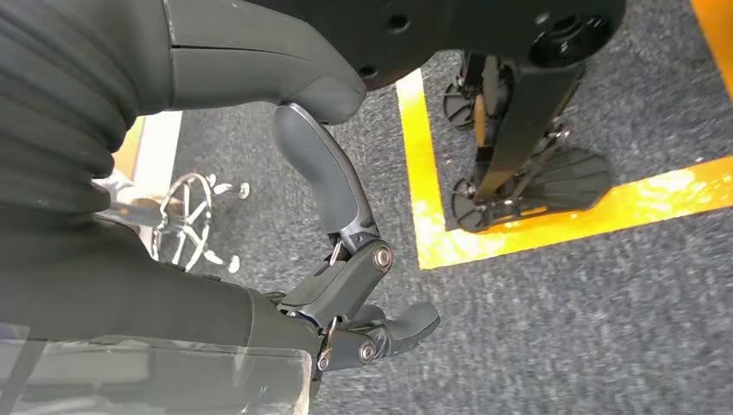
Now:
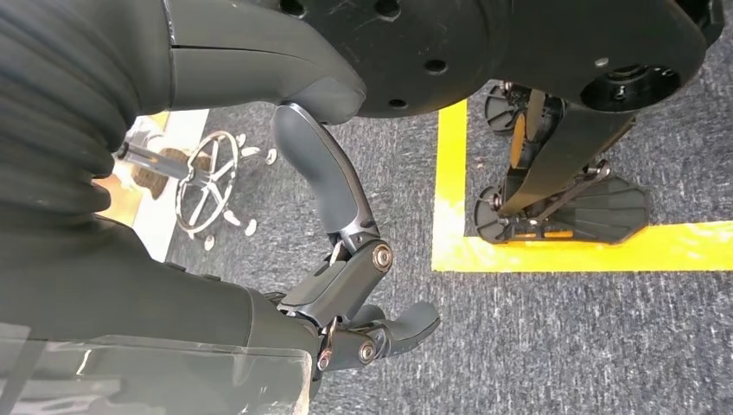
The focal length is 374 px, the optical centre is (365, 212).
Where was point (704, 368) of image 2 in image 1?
[690, 309]
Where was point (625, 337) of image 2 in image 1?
[614, 295]
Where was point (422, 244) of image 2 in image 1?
[407, 246]
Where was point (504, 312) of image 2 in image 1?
[497, 296]
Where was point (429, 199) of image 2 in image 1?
[406, 202]
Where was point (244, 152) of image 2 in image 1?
[216, 190]
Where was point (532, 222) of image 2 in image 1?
[508, 202]
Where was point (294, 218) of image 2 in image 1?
[276, 246]
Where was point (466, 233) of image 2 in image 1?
[447, 228]
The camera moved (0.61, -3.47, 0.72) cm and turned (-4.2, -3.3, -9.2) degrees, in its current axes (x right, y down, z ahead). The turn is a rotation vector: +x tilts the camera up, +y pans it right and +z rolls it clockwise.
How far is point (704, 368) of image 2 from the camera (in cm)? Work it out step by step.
Same point in image 1: (690, 309)
Lens distortion: small
Corrected for the turn = (690, 309) rotated by (4.2, 3.3, 9.2) degrees = (703, 338)
Parallax in y = 338 - 368 = -30 px
Pixels from centre = 338 - 212 = 126 px
Depth = (focal length × move down - pixels from centre × move ahead) / parallax = (374 × (-3.47) - 126 × 0.72) / (-30) = (-1297.78 - 90.72) / (-30) = -1388.5 / (-30) = 46.3 cm
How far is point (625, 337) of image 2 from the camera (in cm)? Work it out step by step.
Same point in image 1: (614, 295)
Lens distortion: small
Corrected for the turn = (614, 295) rotated by (4.2, 3.3, 9.2) degrees = (627, 311)
Parallax in y = 311 - 337 = -26 px
Pixels from centre = 311 - 212 = 99 px
Depth = (focal length × move down - pixels from centre × move ahead) / parallax = (374 × (-3.47) - 99 × 0.72) / (-26) = (-1297.78 - 71.28) / (-26) = -1369.06 / (-26) = 52.7 cm
